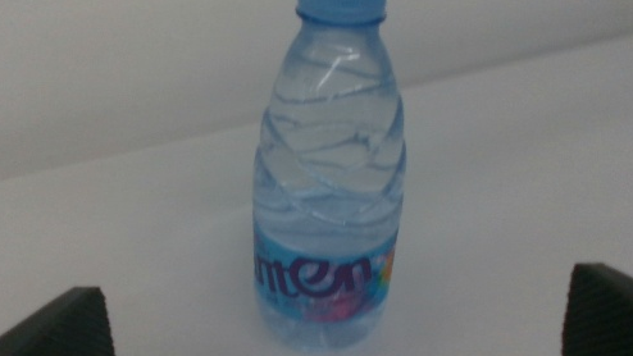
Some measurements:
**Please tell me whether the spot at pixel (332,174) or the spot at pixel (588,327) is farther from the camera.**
That's the spot at pixel (332,174).

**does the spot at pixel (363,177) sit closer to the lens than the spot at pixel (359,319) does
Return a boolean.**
true

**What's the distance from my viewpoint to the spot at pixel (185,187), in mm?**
About 370 mm from the camera.

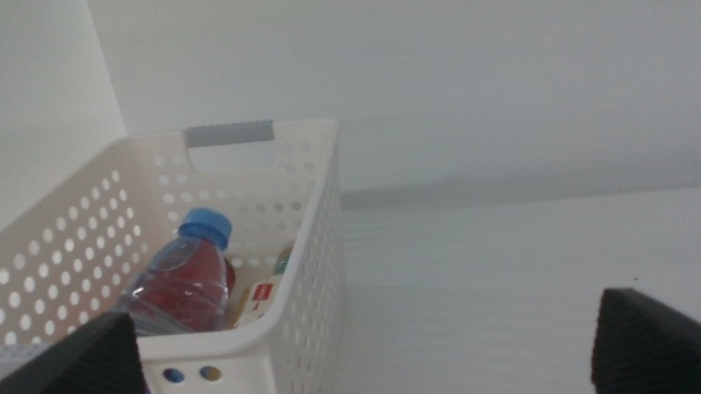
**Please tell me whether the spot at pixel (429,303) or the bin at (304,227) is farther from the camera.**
That's the spot at pixel (429,303).

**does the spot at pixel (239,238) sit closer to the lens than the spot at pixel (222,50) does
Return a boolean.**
true

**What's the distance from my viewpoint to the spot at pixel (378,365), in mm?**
About 393 mm from the camera.

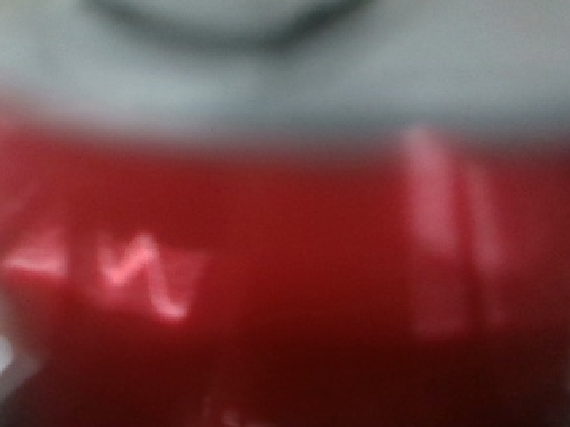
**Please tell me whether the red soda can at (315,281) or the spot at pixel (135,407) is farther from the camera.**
That's the red soda can at (315,281).

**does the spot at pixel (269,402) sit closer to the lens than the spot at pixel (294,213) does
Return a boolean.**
true

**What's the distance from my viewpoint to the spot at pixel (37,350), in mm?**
About 215 mm from the camera.

